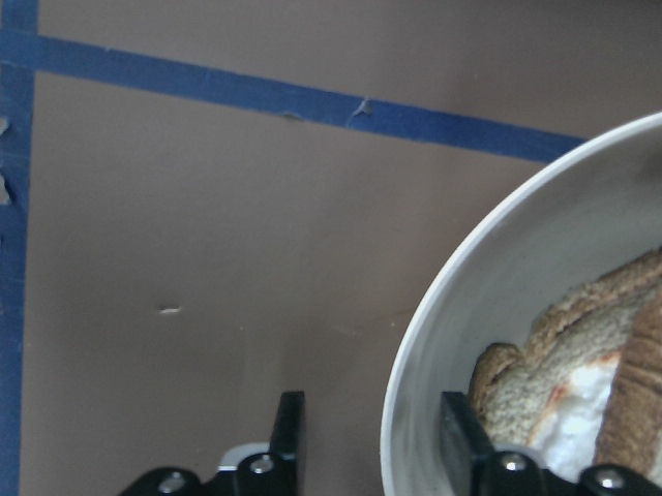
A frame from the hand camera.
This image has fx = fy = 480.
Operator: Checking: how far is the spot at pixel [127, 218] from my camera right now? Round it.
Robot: 15 centimeters
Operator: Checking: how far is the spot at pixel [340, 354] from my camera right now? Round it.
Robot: 17 centimeters
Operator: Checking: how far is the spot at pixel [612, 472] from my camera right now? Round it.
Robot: 10 centimeters
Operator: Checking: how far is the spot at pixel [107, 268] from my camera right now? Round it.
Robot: 15 centimeters
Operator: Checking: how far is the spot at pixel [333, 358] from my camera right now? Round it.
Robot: 17 centimeters
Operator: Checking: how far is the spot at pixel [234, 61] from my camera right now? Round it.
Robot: 14 centimeters
